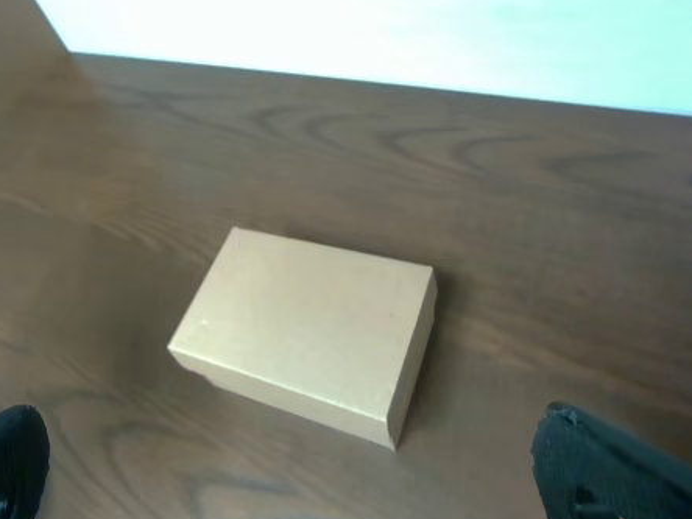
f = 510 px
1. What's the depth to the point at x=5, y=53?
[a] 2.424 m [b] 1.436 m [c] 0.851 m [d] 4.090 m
[c] 0.851 m
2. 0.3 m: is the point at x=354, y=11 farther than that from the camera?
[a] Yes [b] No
[a] Yes
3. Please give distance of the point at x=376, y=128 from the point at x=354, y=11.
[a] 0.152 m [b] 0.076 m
[a] 0.152 m
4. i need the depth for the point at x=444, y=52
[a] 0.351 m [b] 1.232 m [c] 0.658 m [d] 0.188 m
[c] 0.658 m
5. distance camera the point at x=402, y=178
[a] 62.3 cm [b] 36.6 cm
[a] 62.3 cm
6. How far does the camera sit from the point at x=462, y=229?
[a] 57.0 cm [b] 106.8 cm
[a] 57.0 cm
